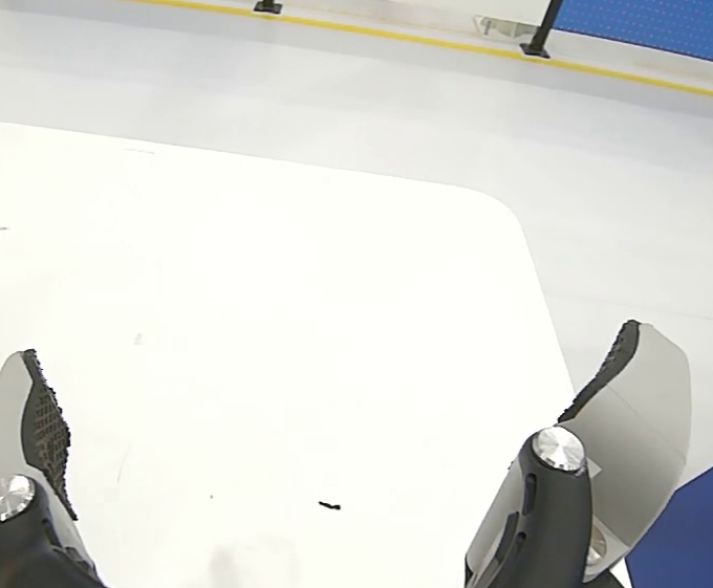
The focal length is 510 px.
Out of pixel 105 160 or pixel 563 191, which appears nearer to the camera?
pixel 105 160

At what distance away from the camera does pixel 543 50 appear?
8.727 feet

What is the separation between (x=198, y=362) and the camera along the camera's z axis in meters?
0.326

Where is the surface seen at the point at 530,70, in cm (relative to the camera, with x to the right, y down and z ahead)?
(82.9, -108.5, 249.1)

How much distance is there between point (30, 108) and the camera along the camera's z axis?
164.1cm

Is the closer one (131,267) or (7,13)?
(131,267)

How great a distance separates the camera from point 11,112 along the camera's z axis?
1608mm

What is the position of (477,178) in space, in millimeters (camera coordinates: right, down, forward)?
(399, -390, 1761)

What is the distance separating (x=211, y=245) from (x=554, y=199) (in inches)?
62.77

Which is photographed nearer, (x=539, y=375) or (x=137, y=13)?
(x=539, y=375)

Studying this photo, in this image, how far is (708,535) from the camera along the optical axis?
708mm

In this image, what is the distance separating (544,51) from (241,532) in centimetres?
295.7

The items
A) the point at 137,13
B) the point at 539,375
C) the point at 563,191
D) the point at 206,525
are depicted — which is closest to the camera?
the point at 206,525

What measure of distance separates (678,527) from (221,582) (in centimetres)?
80.6

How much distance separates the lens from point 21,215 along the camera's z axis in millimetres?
386

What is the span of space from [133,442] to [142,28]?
94.63 inches

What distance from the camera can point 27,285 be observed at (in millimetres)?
343

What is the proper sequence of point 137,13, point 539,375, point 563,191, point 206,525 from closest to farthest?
point 206,525 → point 539,375 → point 563,191 → point 137,13

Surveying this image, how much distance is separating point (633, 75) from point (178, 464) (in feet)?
10.247

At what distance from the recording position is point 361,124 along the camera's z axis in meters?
1.886

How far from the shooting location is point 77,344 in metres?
0.319

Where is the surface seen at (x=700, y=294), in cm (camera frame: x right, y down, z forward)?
(104.8, 0.4, 155.8)

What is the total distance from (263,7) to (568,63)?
62.56 inches
